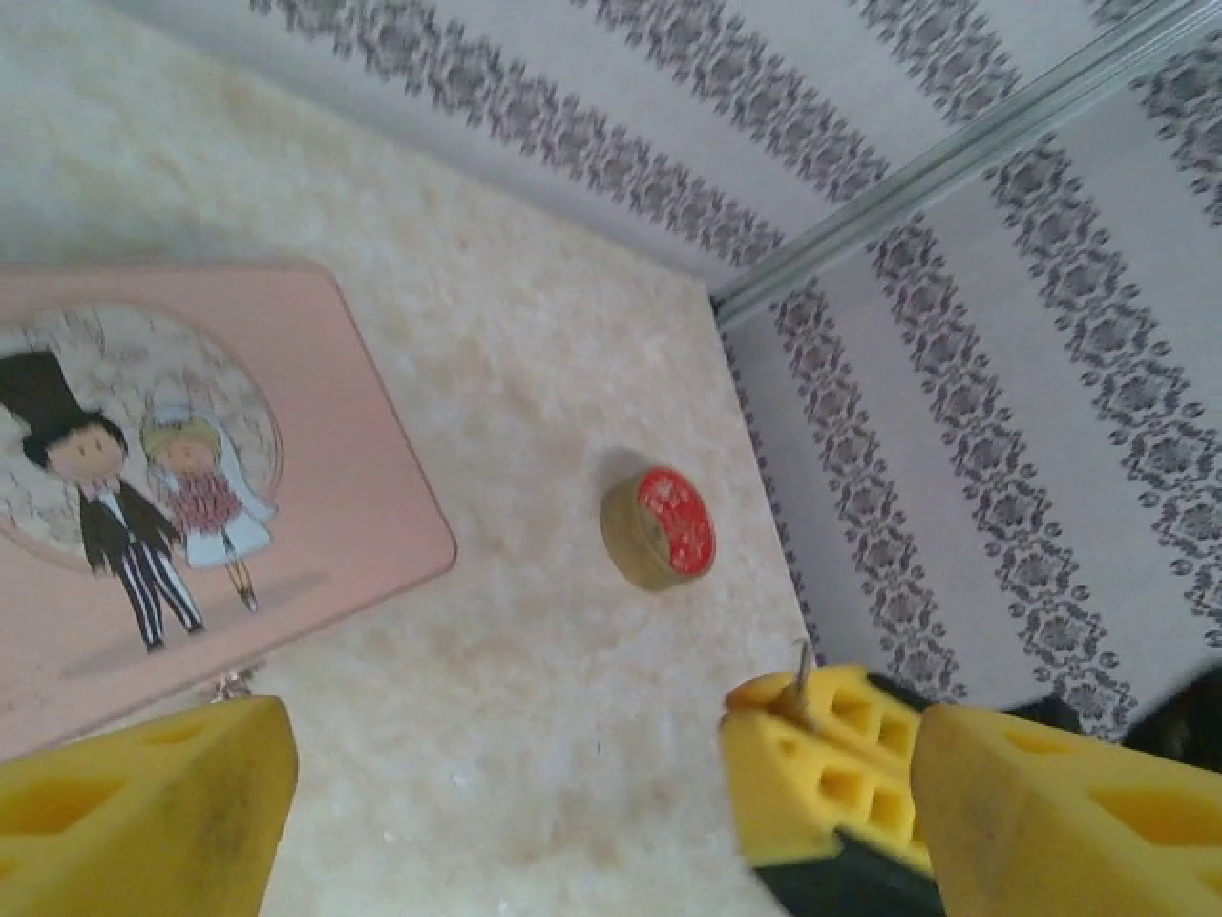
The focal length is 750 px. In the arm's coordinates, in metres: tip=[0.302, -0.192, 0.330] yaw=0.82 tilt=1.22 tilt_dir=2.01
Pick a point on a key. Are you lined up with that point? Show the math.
Key: at (802, 673)
Where the gripper would land if lowered vertically: left of the image
Offset right in the image ≈ 0.110 m
Offset up in the image ≈ 0.044 m
Image right, in the arm's axes = (cos(yaw), sin(yaw)) = (cos(0.82), sin(0.82)) = (0.682, 0.731)
Image up, in the arm's axes = (-sin(yaw), cos(yaw)) = (-0.731, 0.682)
Move = offset right · image right + offset up · image up = 0.110 · (0.682, 0.731) + 0.044 · (-0.731, 0.682) = (0.043, 0.110) m
Goal = tip + move = (0.302, -0.192) + (0.043, 0.110) = (0.345, -0.082) m
Length of the move = √(0.043² + 0.110²) = 0.118 m
Lined up (within 0.02 m)? 0.118 ≥ 0.02, so no
